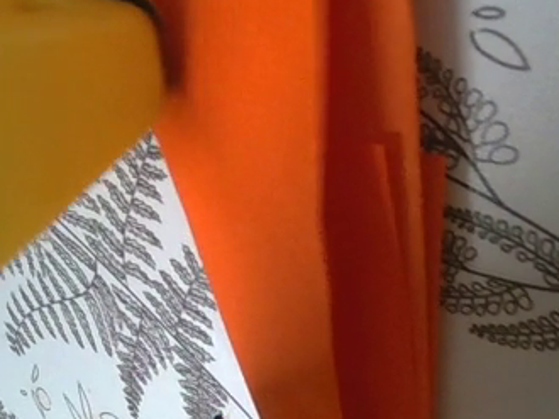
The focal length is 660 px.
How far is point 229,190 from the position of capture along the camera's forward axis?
0.273 feet

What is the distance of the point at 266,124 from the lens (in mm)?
76

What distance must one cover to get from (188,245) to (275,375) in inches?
0.99

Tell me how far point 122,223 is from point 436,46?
0.063 metres

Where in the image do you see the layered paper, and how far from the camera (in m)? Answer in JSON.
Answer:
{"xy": [288, 139], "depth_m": 0.075}

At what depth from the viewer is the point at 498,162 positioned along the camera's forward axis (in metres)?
0.068

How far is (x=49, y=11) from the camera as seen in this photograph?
0.229 feet

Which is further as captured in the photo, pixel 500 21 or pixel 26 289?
pixel 26 289

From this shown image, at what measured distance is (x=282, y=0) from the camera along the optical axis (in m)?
0.069

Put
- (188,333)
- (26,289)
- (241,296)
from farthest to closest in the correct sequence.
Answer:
(26,289) → (188,333) → (241,296)

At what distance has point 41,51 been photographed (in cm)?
6.6

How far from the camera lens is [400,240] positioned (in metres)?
0.075

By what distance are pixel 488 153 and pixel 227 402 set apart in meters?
0.062

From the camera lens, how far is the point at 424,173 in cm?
7.3

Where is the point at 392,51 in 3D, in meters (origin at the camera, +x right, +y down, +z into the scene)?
(0.011, -0.016, 0.068)

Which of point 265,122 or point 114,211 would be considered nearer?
point 265,122

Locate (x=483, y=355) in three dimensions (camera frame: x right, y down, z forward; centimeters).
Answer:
(2.3, 1.6, 7.7)

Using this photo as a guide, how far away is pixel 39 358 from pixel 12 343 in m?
0.012
